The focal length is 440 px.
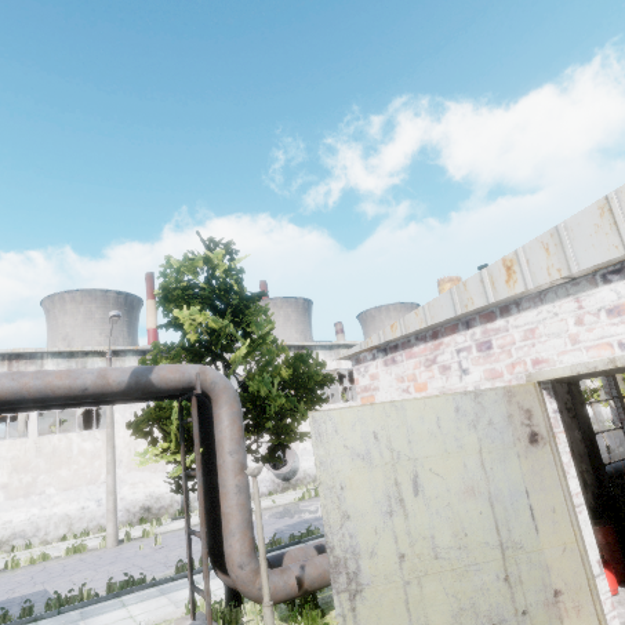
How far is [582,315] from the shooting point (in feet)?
16.2

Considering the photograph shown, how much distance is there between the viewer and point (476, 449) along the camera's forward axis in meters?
4.96

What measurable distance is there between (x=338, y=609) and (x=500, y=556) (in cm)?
178

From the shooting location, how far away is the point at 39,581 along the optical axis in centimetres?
1537

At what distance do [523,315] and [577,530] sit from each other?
2.44 meters

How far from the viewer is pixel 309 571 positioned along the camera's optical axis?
8.68 meters

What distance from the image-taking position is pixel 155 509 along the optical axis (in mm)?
24898

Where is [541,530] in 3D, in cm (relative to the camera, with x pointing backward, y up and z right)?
(-485, -235, 246)

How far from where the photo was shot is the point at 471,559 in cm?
461

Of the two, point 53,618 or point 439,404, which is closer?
point 439,404

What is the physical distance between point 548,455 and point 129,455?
24.7 metres

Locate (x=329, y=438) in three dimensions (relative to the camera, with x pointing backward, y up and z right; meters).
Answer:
(-4.67, -1.33, 0.17)

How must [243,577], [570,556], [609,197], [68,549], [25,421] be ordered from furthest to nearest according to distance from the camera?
[25,421]
[68,549]
[243,577]
[570,556]
[609,197]

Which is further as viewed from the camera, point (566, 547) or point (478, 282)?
point (478, 282)

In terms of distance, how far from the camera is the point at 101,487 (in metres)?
23.8

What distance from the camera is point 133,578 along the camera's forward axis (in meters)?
13.0

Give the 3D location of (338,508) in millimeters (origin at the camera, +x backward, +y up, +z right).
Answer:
(-4498, -1987, 263)

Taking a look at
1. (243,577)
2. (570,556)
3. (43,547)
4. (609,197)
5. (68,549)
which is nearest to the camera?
(609,197)

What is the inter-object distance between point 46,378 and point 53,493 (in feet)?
64.5

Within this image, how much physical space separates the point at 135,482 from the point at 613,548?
23.0 metres

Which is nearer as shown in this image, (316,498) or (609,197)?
(609,197)

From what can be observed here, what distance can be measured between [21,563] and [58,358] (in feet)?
33.9

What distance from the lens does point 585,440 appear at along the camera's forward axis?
11.1 metres
